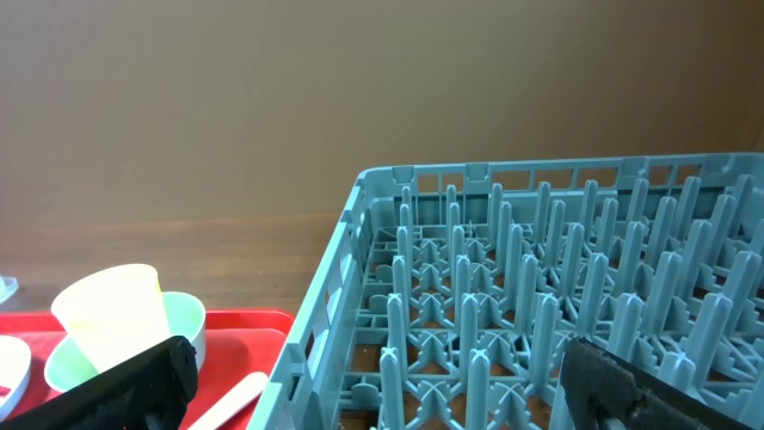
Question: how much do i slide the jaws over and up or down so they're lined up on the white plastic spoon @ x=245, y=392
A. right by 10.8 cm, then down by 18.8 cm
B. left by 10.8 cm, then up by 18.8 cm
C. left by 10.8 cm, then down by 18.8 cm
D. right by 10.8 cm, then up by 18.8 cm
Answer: C

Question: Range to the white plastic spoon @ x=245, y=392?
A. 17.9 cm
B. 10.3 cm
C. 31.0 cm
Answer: C

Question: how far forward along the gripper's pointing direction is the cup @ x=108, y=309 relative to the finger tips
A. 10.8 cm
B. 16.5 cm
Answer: B

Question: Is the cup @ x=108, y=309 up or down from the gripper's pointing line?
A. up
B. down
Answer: B

